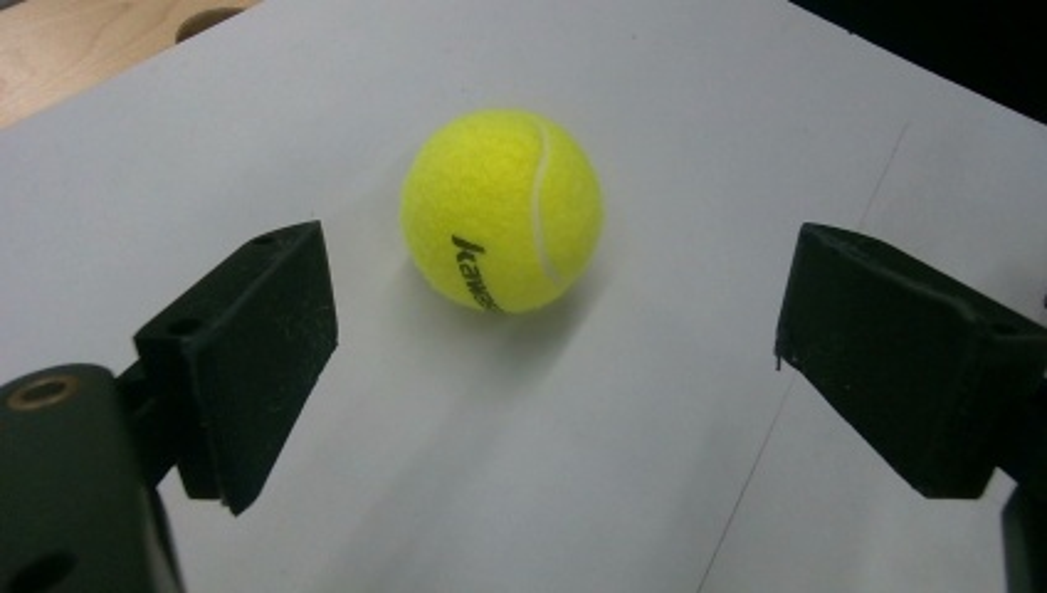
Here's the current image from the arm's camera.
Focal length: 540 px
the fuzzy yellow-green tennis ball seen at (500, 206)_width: 6.2 cm.
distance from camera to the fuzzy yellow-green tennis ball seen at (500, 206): 14.8 cm.
